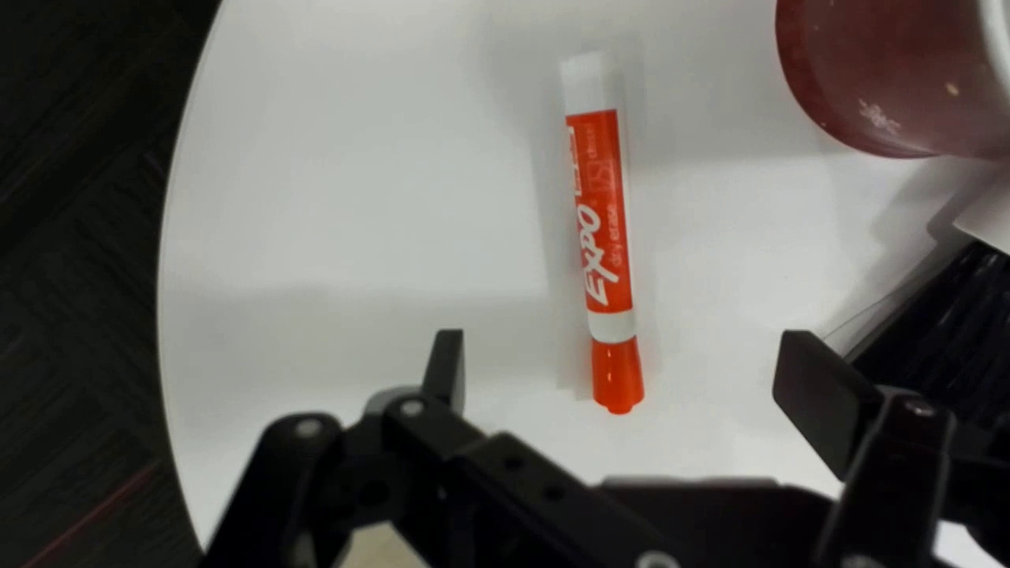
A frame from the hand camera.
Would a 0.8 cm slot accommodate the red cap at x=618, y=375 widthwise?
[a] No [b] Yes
a
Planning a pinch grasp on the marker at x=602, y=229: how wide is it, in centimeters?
1.6 cm
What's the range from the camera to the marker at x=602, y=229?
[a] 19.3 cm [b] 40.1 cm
a
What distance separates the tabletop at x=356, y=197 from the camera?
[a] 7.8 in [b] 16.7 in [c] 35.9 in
a
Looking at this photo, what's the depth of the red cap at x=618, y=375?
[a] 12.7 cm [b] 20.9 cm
b
